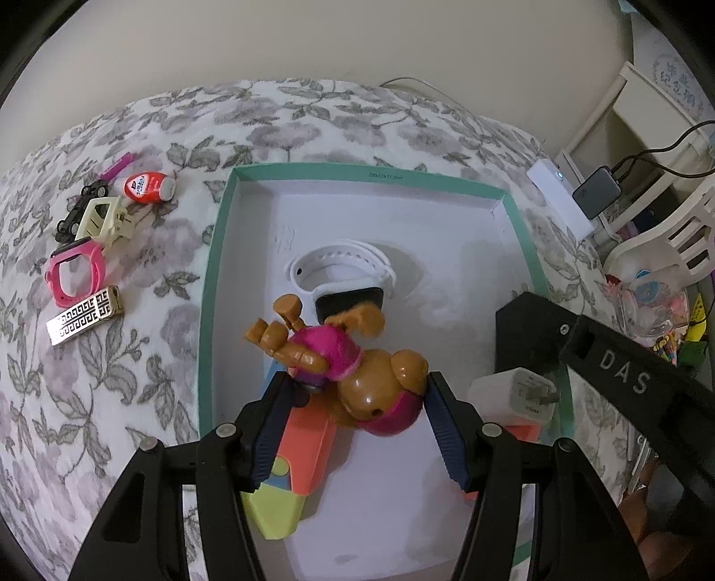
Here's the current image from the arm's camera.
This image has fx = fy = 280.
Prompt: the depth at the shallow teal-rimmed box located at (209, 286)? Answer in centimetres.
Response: Roughly 13.5 cm.

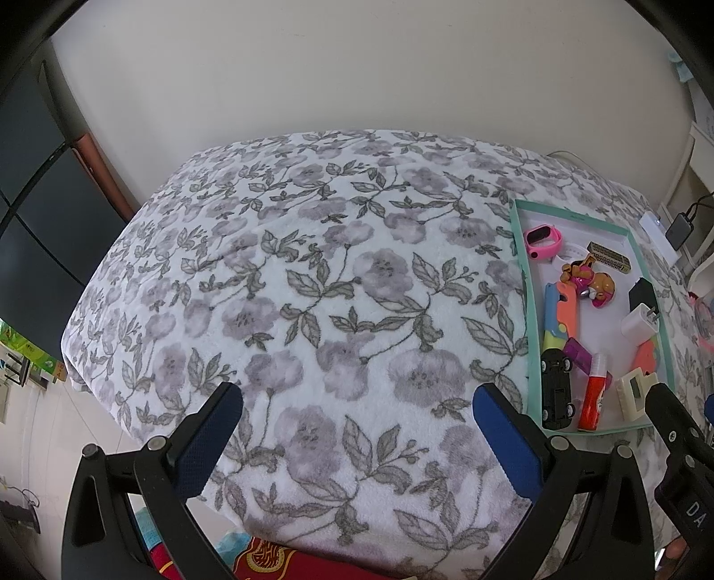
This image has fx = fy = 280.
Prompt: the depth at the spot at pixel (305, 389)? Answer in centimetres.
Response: Roughly 25.3 cm.

